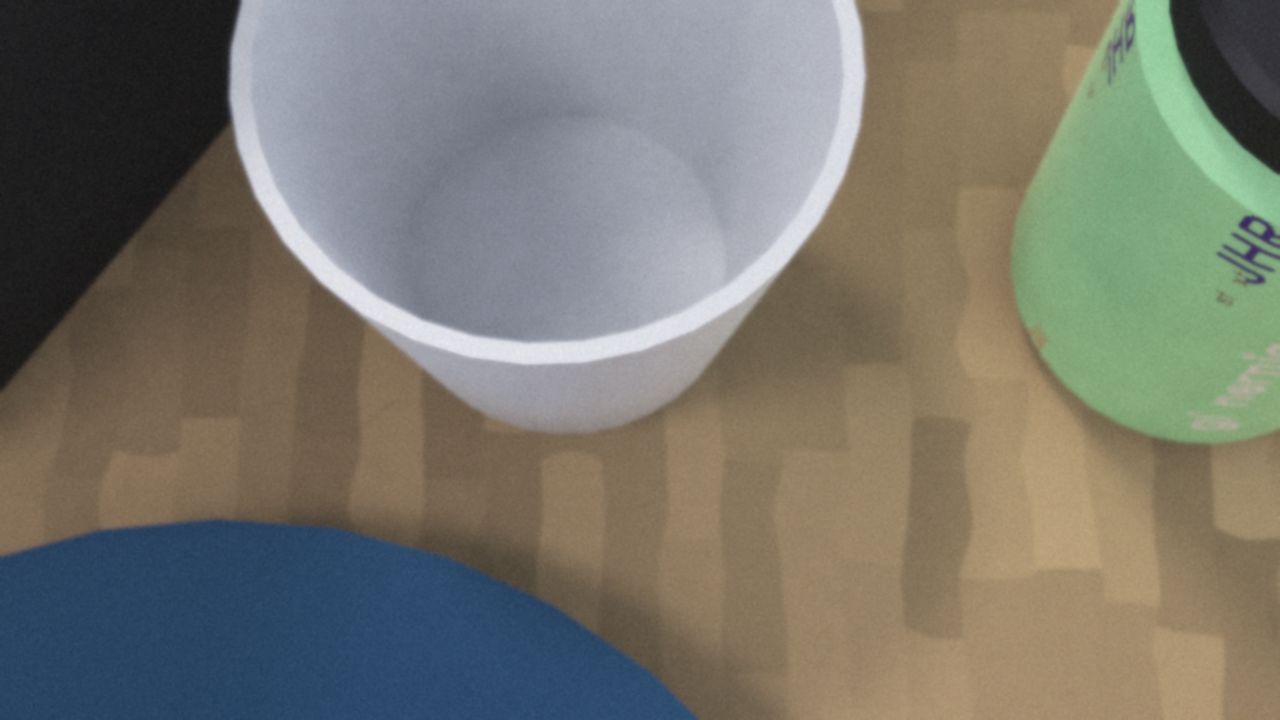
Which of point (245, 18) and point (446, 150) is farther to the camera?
point (446, 150)

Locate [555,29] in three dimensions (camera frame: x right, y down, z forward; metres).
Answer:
(-0.015, -0.058, 0.336)

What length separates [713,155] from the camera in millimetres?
345

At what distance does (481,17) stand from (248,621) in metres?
0.109

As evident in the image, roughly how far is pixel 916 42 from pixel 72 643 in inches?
7.46

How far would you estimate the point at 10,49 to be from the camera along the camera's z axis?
0.286 meters

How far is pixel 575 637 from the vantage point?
31.0cm

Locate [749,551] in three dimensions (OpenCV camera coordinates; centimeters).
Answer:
(1.9, 3.4, 33.9)

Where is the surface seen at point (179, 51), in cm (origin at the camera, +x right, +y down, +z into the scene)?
(-7.9, -5.3, 33.1)

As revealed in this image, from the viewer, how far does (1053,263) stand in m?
0.319

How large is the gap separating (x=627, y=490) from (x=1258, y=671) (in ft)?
0.374

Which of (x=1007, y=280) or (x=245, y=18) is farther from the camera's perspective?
(x=1007, y=280)

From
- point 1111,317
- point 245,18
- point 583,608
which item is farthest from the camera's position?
point 583,608

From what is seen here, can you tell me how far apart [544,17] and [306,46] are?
53mm

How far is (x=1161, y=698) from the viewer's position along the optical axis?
0.331 meters

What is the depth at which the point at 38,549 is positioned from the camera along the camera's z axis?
31.5 cm

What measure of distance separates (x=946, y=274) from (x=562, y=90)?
7.8 centimetres

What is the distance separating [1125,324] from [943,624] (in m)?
0.064

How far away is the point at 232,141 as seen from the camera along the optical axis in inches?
14.29

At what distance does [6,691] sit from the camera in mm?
316

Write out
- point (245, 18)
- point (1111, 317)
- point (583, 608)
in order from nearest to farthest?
point (245, 18), point (1111, 317), point (583, 608)

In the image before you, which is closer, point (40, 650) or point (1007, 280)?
point (40, 650)

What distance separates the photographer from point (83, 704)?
318mm
